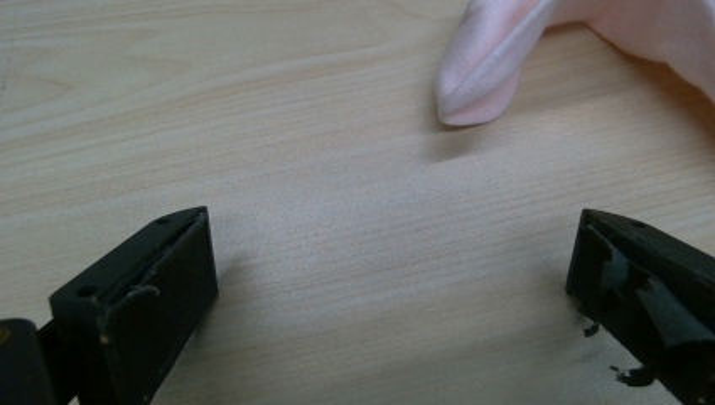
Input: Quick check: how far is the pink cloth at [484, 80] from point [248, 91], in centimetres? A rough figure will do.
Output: 8 cm or so.
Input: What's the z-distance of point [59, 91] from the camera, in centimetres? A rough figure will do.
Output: 13 cm.
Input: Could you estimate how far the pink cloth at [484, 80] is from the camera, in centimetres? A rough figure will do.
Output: 11 cm from the camera.
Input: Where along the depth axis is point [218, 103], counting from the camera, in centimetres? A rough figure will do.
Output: Looks like 13 cm.
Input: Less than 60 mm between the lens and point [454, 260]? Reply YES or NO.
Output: NO
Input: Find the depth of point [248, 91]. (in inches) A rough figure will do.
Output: It's 5 in away.
